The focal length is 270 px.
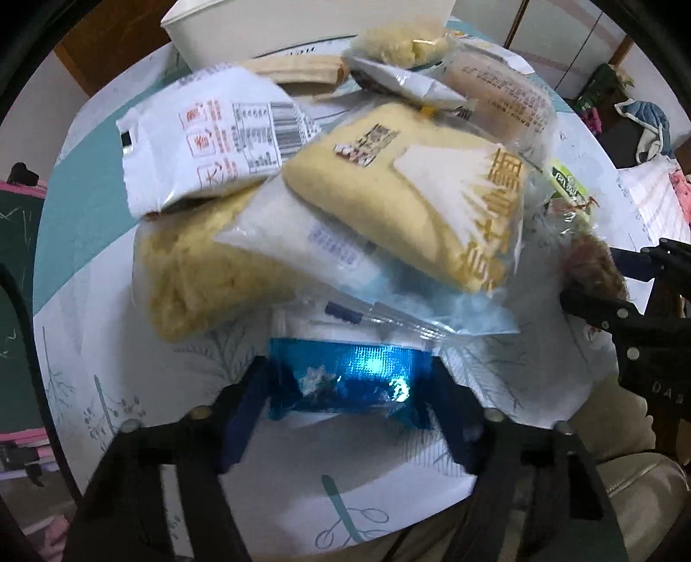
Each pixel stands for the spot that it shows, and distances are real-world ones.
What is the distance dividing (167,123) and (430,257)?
11.6cm

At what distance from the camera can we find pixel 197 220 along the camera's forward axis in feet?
0.336

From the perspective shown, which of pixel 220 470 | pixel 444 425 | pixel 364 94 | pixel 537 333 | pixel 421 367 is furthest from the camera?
pixel 364 94

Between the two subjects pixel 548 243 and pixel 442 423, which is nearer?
pixel 442 423

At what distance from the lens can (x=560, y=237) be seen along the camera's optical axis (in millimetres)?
137

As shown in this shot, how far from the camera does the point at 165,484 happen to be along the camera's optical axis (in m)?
0.105

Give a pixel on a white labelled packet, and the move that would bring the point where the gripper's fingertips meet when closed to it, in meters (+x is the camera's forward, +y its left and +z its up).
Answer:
[202,143], offset (-0.054, 0.051, 0.090)

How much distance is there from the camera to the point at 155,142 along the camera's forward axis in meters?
0.068

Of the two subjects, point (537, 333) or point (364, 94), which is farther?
point (364, 94)

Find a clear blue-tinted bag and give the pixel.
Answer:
[302, 246]

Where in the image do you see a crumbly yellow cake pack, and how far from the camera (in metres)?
(194, 281), 0.100 metres

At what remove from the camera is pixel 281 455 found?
0.113 meters

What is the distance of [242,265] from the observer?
0.102 m

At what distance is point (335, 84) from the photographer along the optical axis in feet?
0.536

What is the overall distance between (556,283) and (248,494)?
22.2cm

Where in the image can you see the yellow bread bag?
[410, 202]

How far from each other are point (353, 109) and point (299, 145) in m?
0.084

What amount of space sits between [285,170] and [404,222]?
0.182ft

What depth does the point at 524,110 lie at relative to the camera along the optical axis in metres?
0.114

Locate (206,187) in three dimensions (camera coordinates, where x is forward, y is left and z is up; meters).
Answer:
(0.082, 0.050, 0.038)

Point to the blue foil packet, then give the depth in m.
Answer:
[345, 381], 0.094 m

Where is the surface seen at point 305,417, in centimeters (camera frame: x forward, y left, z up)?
(11.8, 1.8, -6.0)
